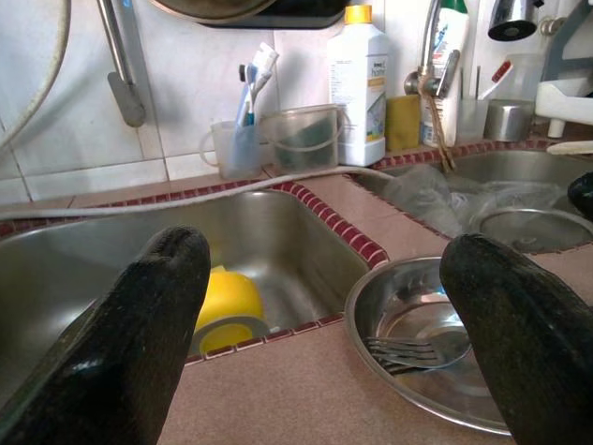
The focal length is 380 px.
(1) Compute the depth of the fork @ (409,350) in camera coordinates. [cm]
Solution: 23.3cm or so.
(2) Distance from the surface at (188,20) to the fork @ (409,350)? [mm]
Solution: About 495mm apart.
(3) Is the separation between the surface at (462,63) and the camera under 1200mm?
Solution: Yep
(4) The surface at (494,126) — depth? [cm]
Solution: 70.3cm.
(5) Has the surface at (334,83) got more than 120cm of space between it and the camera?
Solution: Nope
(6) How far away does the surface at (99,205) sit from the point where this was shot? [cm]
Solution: 51.0cm, roughly.
